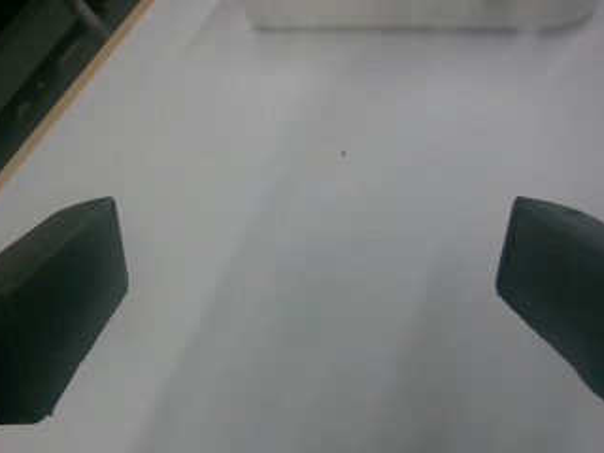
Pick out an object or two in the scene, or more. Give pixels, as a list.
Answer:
- tub (412,14)

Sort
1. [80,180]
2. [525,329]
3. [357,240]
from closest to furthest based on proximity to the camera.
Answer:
[525,329] → [357,240] → [80,180]

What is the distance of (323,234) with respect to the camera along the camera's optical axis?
0.654 ft

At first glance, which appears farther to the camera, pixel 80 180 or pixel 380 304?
pixel 80 180

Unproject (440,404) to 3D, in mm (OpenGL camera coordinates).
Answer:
(49, -63, -146)

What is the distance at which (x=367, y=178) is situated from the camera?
0.682 ft

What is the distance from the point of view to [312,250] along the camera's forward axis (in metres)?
0.197

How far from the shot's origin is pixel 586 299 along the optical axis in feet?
0.243

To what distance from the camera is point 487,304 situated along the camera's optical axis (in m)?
0.159

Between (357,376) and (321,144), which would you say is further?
(321,144)

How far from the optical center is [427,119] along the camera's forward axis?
0.215 m

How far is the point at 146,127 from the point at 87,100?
0.321 ft

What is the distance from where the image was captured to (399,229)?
0.188 metres

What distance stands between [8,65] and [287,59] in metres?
1.768

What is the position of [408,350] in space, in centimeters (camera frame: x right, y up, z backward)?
(4.1, -4.7, -15.9)

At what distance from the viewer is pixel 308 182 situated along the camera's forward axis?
0.720 ft

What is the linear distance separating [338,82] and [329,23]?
0.049m

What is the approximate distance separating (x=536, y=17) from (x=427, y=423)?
20.2 cm
